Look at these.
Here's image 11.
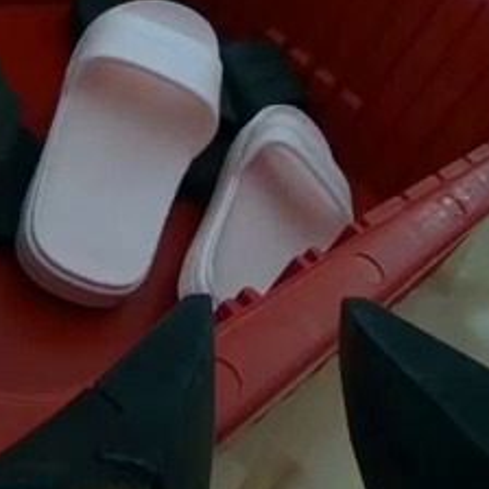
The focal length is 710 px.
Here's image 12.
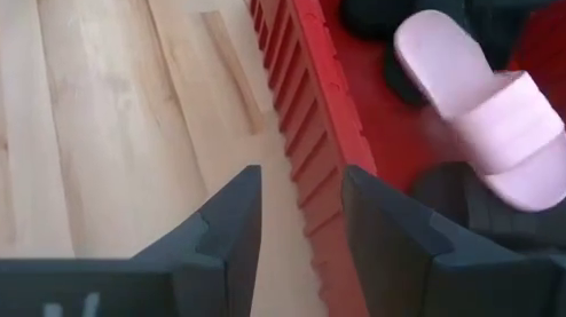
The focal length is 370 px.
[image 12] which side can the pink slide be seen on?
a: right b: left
a: right
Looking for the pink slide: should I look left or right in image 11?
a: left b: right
a: left
